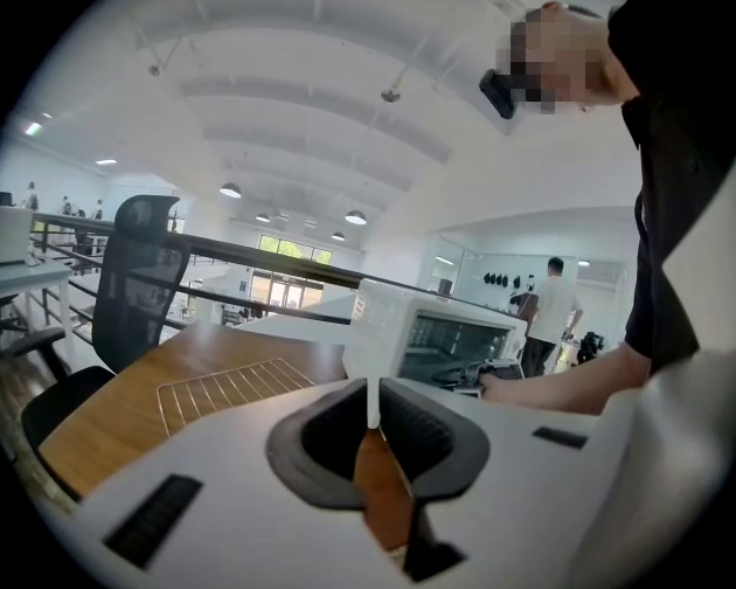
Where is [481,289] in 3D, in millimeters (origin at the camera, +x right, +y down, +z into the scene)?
(2827, -129, 3921)

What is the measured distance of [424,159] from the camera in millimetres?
3050

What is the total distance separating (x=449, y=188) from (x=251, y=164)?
5.08 metres

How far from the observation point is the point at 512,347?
37.7 cm

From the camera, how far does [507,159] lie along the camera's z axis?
1.64 m

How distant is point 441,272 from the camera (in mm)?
4302

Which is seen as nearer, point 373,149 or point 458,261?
point 373,149

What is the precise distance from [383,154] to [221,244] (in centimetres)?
394.5

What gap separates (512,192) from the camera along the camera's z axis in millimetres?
1621

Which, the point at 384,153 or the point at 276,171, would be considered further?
the point at 276,171

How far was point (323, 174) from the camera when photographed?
13.563 ft

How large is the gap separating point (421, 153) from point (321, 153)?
2.27 metres

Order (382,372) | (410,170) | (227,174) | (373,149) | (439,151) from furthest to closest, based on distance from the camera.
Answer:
(227,174) → (410,170) → (373,149) → (439,151) → (382,372)

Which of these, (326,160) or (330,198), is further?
(330,198)

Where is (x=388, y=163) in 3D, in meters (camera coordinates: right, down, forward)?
(0.451, -2.975, 3.423)

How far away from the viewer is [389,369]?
26.9 cm

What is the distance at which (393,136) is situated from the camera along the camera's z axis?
8.426 ft

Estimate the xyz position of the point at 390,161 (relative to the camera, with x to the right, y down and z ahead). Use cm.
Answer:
(49.7, -296.3, 336.6)

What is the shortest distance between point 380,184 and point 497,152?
2.98 metres

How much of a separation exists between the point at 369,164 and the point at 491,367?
4.60m

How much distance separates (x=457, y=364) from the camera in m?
0.51

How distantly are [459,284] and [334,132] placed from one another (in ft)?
15.07

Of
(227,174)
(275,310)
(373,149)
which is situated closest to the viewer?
(275,310)
